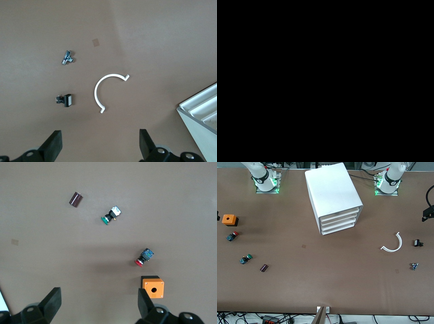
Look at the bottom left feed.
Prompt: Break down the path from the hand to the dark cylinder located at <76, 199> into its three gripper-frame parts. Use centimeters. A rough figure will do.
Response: left: 11, up: 19, forward: 36

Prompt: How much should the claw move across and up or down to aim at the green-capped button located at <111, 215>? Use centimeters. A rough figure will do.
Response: right: 2, up: 13

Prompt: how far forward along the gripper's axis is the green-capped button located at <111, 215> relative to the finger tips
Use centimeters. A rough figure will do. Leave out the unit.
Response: 37

